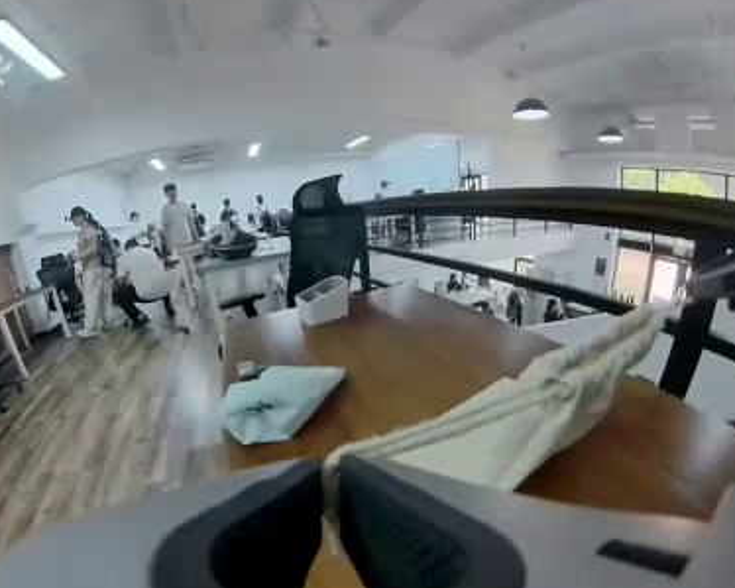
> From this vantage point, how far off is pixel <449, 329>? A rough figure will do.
About 629 millimeters.
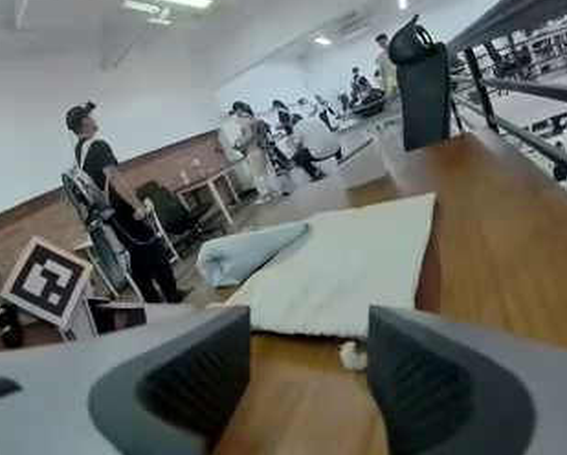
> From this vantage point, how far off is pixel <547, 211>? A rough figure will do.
About 238 millimeters.
